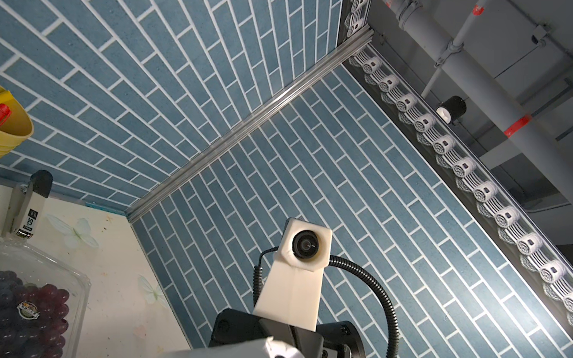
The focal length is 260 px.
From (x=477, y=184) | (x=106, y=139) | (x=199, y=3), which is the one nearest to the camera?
(x=199, y=3)

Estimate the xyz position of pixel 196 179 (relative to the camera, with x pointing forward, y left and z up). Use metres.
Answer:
(0.857, 0.302, -0.007)

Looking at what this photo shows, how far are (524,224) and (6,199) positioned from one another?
1.184 meters

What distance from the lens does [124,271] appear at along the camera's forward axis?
614 mm

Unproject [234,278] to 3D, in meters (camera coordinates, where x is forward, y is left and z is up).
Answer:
(0.755, 0.159, -0.287)

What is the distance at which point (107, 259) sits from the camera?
584 mm

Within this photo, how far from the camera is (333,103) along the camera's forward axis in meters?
0.895

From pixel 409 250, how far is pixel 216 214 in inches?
23.09

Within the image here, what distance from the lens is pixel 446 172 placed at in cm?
79.0

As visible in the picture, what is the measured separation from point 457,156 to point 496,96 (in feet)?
5.652

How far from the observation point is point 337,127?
2.853 ft

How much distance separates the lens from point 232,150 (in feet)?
2.879

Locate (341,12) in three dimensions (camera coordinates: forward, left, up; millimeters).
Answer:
(805, -150, 432)

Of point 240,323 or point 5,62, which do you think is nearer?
point 240,323

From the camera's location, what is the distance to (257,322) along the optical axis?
166 mm

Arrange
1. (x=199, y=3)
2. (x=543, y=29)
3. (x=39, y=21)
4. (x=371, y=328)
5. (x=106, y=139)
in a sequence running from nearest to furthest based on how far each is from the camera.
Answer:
(x=39, y=21)
(x=199, y=3)
(x=106, y=139)
(x=371, y=328)
(x=543, y=29)

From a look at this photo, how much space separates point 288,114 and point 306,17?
10.10 inches

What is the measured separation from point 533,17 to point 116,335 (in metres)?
3.266

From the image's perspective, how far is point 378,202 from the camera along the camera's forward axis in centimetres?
78.8

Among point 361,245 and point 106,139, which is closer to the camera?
point 106,139

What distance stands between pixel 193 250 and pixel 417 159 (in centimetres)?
73.6

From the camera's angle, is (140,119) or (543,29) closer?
(140,119)

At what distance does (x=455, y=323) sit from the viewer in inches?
26.64
